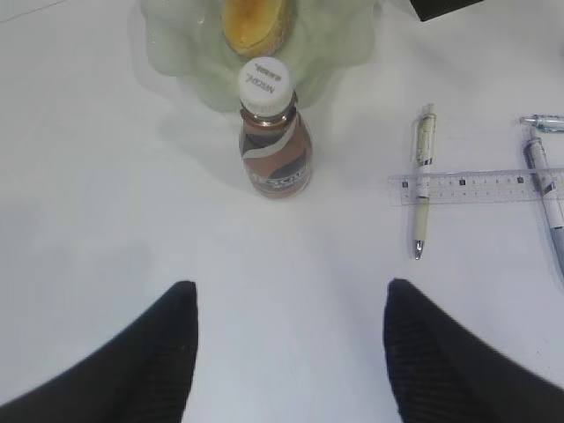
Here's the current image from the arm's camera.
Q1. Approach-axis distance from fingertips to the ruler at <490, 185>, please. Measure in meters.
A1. approximately 0.269 meters

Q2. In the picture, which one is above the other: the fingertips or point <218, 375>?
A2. the fingertips

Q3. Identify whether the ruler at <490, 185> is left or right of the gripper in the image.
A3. right

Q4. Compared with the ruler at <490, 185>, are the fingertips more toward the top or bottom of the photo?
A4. bottom

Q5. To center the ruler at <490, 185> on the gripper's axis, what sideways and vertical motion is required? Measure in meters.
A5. right 0.182 meters, down 0.058 meters

